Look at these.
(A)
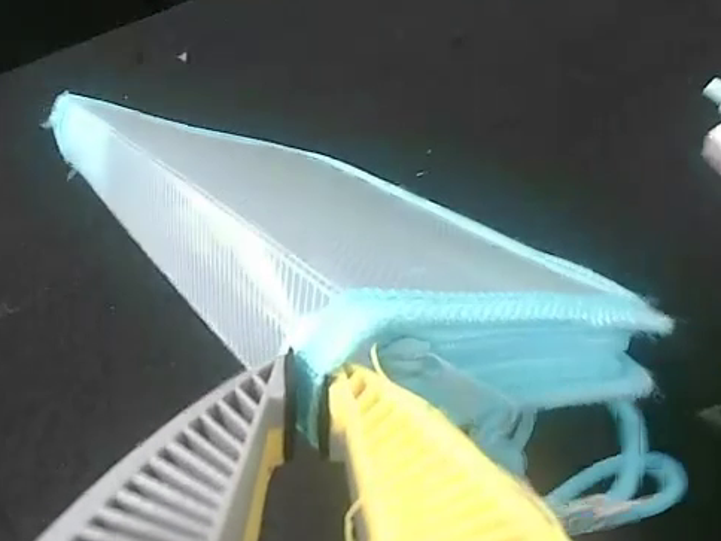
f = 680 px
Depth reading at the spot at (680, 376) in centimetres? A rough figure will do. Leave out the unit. 27
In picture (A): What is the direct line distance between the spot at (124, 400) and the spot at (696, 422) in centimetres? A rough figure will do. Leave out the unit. 24
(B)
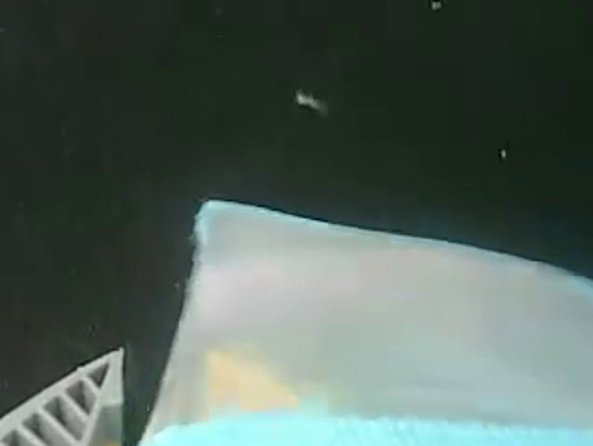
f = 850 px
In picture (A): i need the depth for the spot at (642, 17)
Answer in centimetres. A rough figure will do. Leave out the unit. 38
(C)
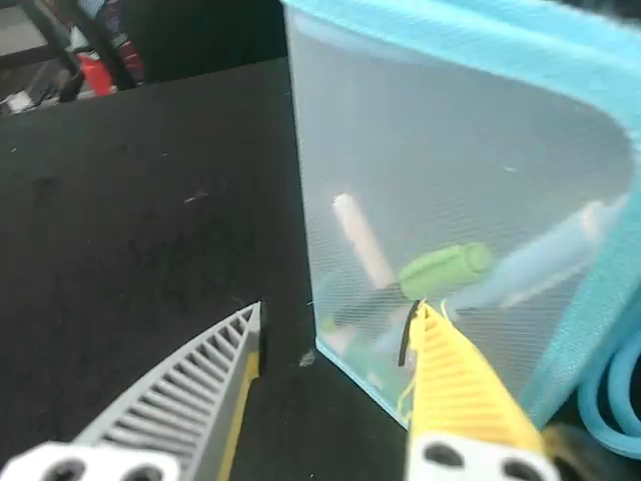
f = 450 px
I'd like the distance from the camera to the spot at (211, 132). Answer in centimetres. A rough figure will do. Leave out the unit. 49
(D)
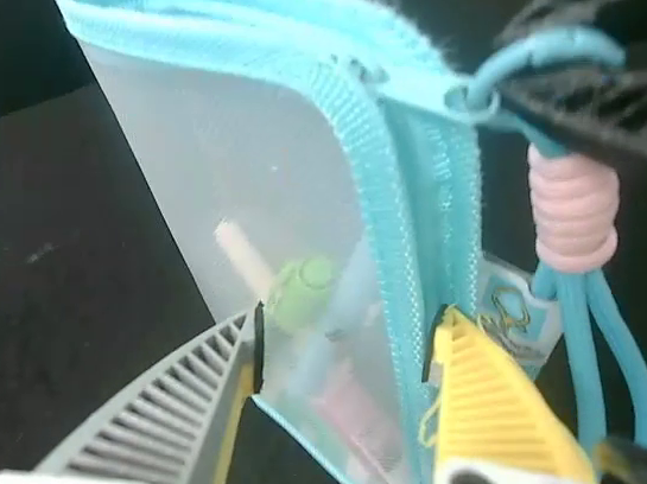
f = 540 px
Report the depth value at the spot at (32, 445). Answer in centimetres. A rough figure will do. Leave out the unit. 32
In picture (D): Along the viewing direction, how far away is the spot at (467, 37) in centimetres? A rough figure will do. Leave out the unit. 46
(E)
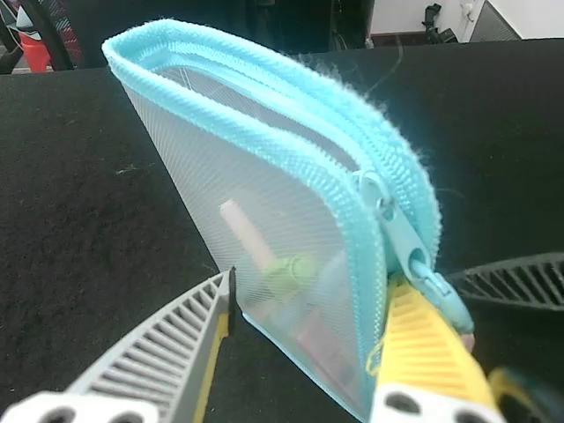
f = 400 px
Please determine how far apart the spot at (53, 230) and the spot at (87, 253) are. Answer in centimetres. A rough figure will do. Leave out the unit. 5
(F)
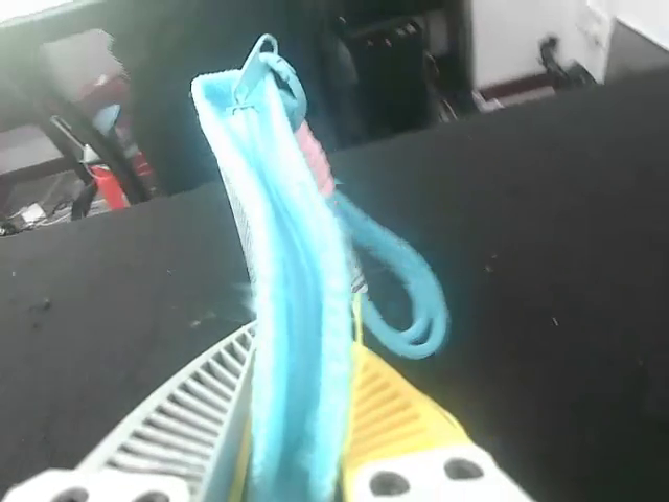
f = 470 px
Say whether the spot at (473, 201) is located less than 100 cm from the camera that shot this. Yep.
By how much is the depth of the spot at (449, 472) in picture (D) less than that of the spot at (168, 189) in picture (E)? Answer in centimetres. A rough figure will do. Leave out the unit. 31
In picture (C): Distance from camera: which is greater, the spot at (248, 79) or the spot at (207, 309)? spot at (248, 79)
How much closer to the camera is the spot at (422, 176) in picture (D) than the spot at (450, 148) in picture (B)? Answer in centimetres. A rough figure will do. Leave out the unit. 21
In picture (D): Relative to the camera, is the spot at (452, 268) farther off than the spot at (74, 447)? Yep.
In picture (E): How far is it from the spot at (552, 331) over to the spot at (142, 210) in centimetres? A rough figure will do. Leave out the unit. 34
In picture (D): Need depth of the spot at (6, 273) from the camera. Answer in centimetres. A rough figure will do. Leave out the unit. 40
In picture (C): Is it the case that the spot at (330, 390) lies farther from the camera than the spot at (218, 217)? Nope.
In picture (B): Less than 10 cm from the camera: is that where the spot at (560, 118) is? Nope.
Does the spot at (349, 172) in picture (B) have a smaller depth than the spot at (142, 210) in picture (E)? Yep.
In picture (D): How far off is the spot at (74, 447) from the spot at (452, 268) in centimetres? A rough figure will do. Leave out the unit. 9
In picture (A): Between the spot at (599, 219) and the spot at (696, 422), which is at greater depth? spot at (599, 219)
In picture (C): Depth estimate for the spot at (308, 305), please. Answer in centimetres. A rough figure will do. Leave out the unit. 33
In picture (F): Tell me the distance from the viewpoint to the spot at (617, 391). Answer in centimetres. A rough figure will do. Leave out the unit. 27
